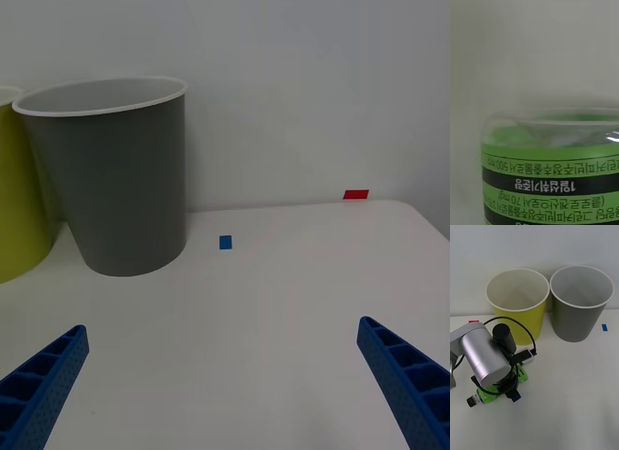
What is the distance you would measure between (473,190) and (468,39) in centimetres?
6.8

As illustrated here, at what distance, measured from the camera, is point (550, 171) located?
3.07 inches

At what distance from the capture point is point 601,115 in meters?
0.133

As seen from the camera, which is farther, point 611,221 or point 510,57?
point 510,57

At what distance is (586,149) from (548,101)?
0.065 metres

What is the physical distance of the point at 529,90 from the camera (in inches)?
5.55

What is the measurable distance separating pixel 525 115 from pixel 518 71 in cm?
1.9

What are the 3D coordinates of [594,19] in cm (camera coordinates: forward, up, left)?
(13.3, 3.7, -2.4)

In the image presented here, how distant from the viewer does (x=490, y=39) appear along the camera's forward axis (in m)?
0.143

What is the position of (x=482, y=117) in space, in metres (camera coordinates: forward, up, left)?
(0.146, -0.003, 0.023)

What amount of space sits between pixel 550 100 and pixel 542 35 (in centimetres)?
2.7

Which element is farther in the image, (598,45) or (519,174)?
(598,45)

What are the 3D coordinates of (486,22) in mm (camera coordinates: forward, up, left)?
(143, 37, 20)

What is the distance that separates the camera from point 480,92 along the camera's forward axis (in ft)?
0.478

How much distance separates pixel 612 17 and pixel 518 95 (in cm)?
5.0

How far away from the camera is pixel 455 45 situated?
14.7 cm

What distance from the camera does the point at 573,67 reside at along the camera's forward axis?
0.446ft

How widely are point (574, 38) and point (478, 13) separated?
1.64 inches

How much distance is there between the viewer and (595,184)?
76 millimetres

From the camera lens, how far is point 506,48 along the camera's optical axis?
0.142m

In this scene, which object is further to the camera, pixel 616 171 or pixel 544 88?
pixel 544 88
